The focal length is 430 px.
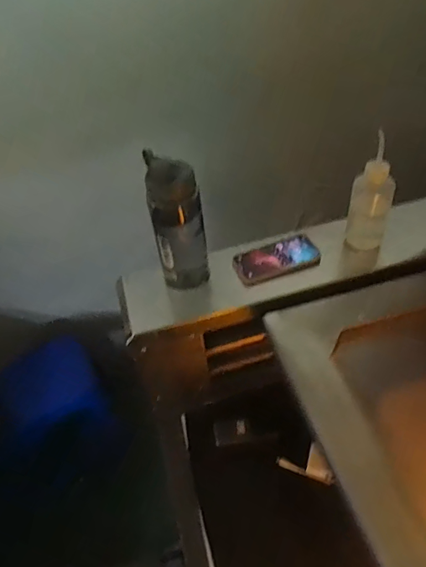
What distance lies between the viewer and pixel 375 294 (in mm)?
801

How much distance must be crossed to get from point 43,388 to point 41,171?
755 mm

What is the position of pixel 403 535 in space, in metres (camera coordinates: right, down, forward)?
(0.232, 0.307, 0.528)

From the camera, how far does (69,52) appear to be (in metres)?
1.193

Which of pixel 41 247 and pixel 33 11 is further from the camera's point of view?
pixel 41 247

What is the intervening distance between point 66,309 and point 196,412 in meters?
0.894

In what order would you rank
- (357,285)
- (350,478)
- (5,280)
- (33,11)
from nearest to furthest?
(350,478)
(357,285)
(33,11)
(5,280)

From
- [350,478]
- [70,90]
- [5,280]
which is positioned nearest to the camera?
[350,478]

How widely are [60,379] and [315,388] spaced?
114.5 cm

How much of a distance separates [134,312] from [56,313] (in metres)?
0.942

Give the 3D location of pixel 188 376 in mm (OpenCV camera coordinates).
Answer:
(-49, 185, 855)

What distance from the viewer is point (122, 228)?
163.2cm

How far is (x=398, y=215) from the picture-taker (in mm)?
1046

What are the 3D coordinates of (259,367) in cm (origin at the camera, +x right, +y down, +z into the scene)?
(9.6, 17.3, 89.1)

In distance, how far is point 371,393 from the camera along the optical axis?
0.808m

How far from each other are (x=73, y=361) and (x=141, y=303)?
85.8 centimetres

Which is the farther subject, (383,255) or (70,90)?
(70,90)

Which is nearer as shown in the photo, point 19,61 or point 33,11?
point 33,11

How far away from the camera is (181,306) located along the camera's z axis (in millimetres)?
852

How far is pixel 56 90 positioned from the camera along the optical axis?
4.163ft

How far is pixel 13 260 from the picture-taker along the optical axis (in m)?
1.469

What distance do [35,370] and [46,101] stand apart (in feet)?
2.989

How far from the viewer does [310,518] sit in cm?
82.0
